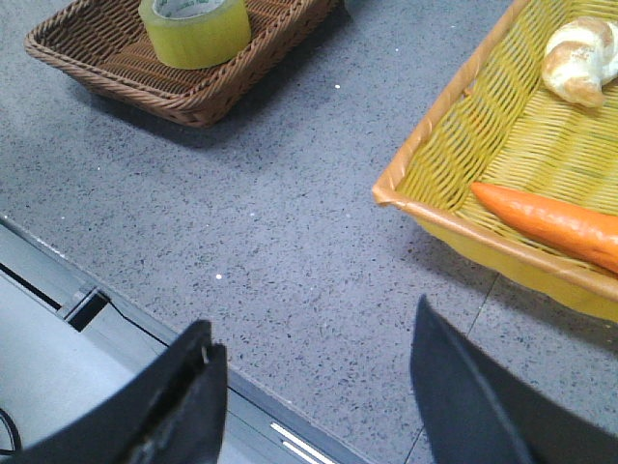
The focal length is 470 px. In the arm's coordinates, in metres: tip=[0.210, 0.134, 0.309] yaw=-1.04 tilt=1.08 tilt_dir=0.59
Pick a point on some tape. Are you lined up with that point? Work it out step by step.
Tape: pixel (198, 34)
Going straight down, the gripper lands: below the picture
Offset right in the picture ≈ -0.125 m
Offset up in the picture ≈ 0.405 m
Picture right, in the arm's axes = (cos(yaw), sin(yaw)) = (cos(-1.04), sin(-1.04)) = (0.506, -0.862)
Picture up, in the arm's axes = (-sin(yaw), cos(yaw)) = (0.862, 0.506)
Move = offset right * picture right + offset up * picture up = -0.125 * (0.506, -0.862) + 0.405 * (0.862, 0.506) = (0.286, 0.313) m
New position = tip + move = (0.210, 0.134) + (0.286, 0.313) = (0.496, 0.447) m
Length of the move = sqrt(0.286^2 + 0.313^2) = 0.424 m
Lined up (within 0.02 m)? 0.424 >= 0.02, so no
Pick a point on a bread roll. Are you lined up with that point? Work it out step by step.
Bread roll: pixel (579, 60)
Going straight down, the gripper lands: below the picture
Offset right in the picture ≈ 0.208 m
Offset up in the picture ≈ 0.306 m
Picture right, in the arm's axes = (cos(yaw), sin(yaw)) = (cos(-1.04), sin(-1.04)) = (0.506, -0.862)
Picture up, in the arm's axes = (-sin(yaw), cos(yaw)) = (0.862, 0.506)
Move = offset right * picture right + offset up * picture up = 0.208 * (0.506, -0.862) + 0.306 * (0.862, 0.506) = (0.369, -0.024) m
New position = tip + move = (0.210, 0.134) + (0.369, -0.024) = (0.579, 0.110) m
Length of the move = sqrt(0.369^2 + (-0.024)^2) = 0.370 m
Lined up (within 0.02 m)? 0.370 >= 0.02, so no
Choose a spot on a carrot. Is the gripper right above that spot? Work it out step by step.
Carrot: pixel (550, 220)
Going straight down, the gripper lands: below the picture
Offset right in the picture ≈ 0.138 m
Offset up in the picture ≈ 0.151 m
Picture right, in the arm's axes = (cos(yaw), sin(yaw)) = (cos(-1.04), sin(-1.04)) = (0.506, -0.862)
Picture up, in the arm's axes = (-sin(yaw), cos(yaw)) = (0.862, 0.506)
Move = offset right * picture right + offset up * picture up = 0.138 * (0.506, -0.862) + 0.151 * (0.862, 0.506) = (0.200, -0.043) m
New position = tip + move = (0.210, 0.134) + (0.200, -0.043) = (0.410, 0.091) m
Length of the move = sqrt(0.200^2 + (-0.043)^2) = 0.205 m
Lined up (within 0.02 m)? 0.205 >= 0.02, so no
